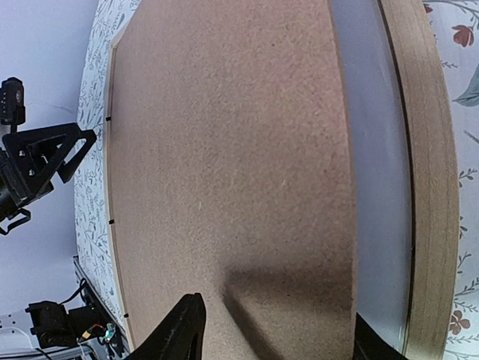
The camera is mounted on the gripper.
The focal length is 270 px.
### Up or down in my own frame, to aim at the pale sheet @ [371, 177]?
up

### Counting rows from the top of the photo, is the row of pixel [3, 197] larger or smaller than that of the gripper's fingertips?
smaller

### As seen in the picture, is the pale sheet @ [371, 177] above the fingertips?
yep

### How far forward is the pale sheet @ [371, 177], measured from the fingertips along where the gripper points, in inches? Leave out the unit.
1.6

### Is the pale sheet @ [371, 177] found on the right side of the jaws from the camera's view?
yep

